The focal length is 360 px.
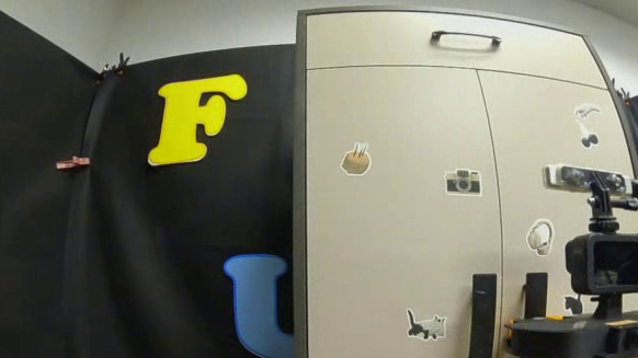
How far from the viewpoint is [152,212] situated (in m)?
0.910

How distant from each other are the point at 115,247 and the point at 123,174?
24.7cm

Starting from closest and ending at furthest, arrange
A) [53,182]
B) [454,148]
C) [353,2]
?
[454,148] → [53,182] → [353,2]

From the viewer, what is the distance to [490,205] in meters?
0.434

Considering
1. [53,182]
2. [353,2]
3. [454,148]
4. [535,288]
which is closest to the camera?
[535,288]

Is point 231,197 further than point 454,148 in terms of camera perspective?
Yes

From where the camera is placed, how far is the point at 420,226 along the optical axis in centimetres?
43.8

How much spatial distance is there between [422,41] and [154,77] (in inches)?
35.07

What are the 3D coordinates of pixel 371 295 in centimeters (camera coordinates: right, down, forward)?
(6.8, 16.6, 42.1)

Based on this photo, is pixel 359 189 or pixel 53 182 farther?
pixel 53 182

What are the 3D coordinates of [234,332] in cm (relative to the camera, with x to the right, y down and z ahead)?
(-22.9, 45.1, 82.1)

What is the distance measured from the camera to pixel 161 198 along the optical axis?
922mm

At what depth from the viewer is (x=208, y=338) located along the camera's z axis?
2.679 ft

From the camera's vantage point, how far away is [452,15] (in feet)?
1.775

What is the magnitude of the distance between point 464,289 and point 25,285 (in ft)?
3.182

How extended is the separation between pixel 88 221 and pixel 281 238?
588mm

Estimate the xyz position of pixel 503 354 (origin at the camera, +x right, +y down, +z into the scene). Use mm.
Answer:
(256, 252, 369)

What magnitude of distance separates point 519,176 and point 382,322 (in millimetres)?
300

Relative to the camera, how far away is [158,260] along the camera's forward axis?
875 millimetres

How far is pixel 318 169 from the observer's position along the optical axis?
475mm

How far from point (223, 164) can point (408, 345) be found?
730 millimetres

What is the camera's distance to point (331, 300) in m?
0.424

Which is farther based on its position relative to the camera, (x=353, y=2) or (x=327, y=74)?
(x=353, y=2)
